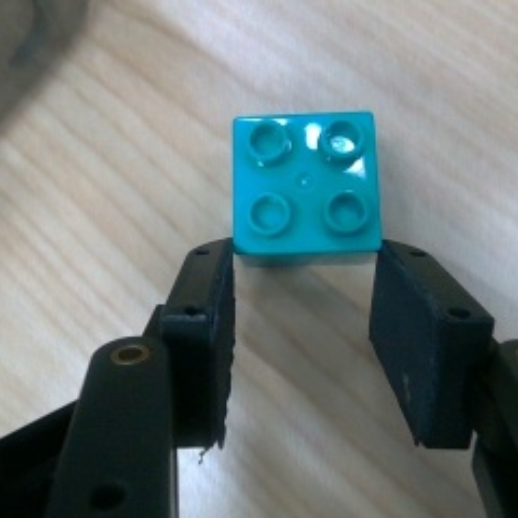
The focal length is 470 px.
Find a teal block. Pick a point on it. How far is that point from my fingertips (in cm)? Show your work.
Where the fingertips would meet: pixel (295, 285), depth ≈ 11.2 cm
Teal block: pixel (305, 156), depth ≈ 9.3 cm
Forward = object depth - fingertip depth = 9.3 - 11.2 = -1.9 cm
Right of the fingertips ≈ 0.1 cm
Down from the fingertips ≈ -2.7 cm
Total distance = √(forward² + right² + down²) = √((-1.9)² + 0.1² + (-2.7)²) = 3.3 cm
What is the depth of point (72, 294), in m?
0.123
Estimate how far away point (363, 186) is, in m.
0.092
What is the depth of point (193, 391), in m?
0.074
